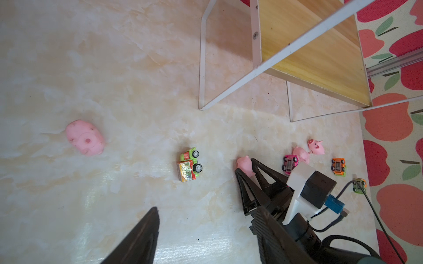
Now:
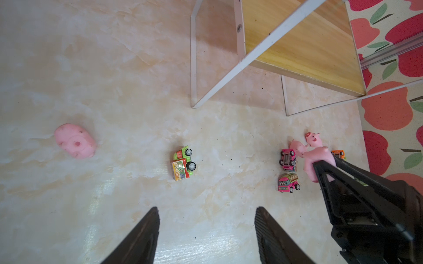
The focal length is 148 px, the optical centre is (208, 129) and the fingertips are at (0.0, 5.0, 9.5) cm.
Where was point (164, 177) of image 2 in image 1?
[170, 177]
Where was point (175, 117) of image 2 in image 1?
[182, 118]
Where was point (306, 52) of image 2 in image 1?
[317, 61]
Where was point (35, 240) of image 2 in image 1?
[41, 235]
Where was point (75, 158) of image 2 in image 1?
[85, 155]
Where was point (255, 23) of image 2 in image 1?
[271, 31]
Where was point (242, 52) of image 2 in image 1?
[258, 59]
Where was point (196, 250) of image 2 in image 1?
[198, 251]
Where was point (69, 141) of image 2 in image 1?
[79, 138]
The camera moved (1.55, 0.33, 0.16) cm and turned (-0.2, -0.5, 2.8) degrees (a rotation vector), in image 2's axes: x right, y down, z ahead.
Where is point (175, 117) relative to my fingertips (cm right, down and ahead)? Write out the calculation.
Match in image 1: (182, 118)
Lens distortion: small
Corrected for the turn = (182, 118) rotated by (0.2, 0.5, -2.8) degrees = (183, 119)
Shift in x = 183 - 175 = 8 px, too small to triangulate
Estimated depth ≈ 27.9 cm
Right of the camera ≈ -6.3 cm
Down from the camera ≈ -2.0 cm
Offset = (right, down, depth) - fingertips = (-6.3, -2.0, 27.9) - (0.0, 5.0, 9.5) = (-6.3, -7.0, 18.4) cm
Would the fingertips close on that exact spot? no
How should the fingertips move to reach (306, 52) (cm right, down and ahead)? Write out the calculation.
Match in image 1: (317, 61)
Lens distortion: small
Corrected for the turn = (317, 61) rotated by (0.2, 0.5, -2.8) degrees = (316, 55)
Shift in x = 316 - 306 = 10 px
Pixels from centre = 316 - 208 = 108 px
Depth = (focal length · move right - pixels from centre · move ahead) / shift = (148 · 1.55 - 108 · 0.16) / 10 = (229.4 - 17.28) / 10 = 212.12 / 10 = 21.2 cm
Right of the camera ≈ 14.1 cm
Down from the camera ≈ -10.4 cm
Offset = (right, down, depth) - fingertips = (14.1, -10.4, 21.2) - (0.0, 5.0, 9.5) = (14.1, -15.4, 11.7) cm
Would the fingertips close on that exact spot? no
